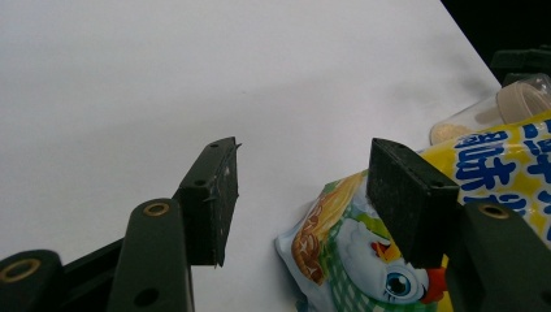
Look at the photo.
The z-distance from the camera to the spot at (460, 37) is 505 mm.
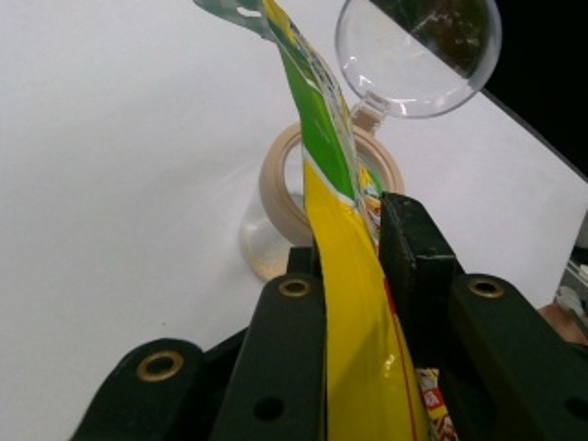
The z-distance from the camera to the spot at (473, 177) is 364 mm.
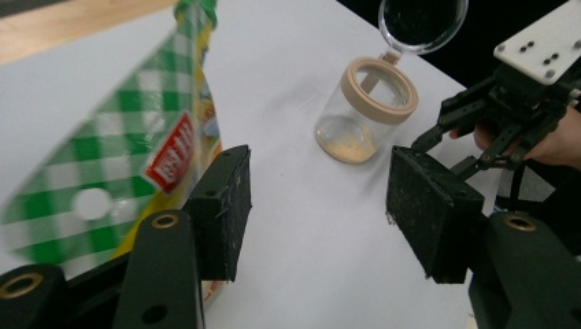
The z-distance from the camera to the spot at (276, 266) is 262 mm.
